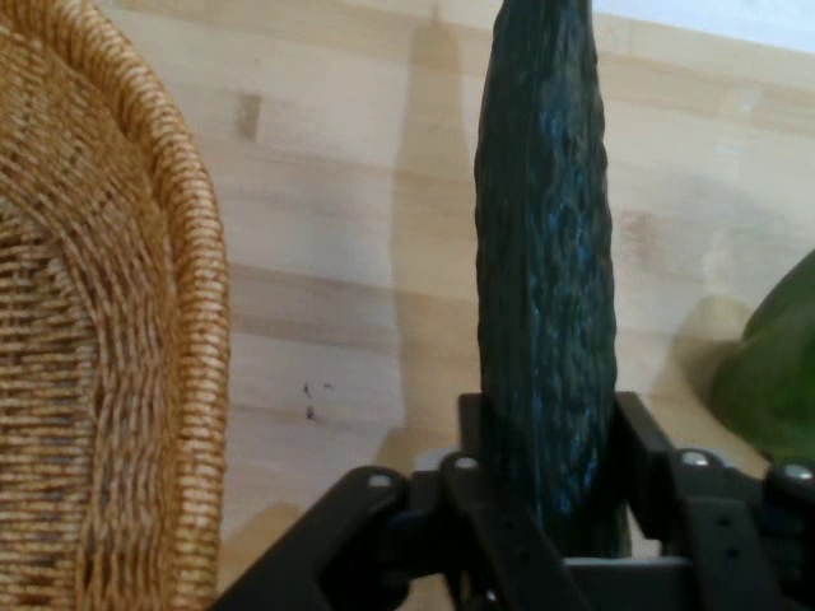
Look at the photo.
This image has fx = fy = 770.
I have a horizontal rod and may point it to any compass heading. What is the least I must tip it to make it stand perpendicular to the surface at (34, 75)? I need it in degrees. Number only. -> 18
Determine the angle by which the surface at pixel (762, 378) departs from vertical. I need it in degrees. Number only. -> 6
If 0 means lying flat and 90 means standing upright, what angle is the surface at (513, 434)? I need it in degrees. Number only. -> 47
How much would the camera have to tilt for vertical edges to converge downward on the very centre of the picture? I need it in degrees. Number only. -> 23
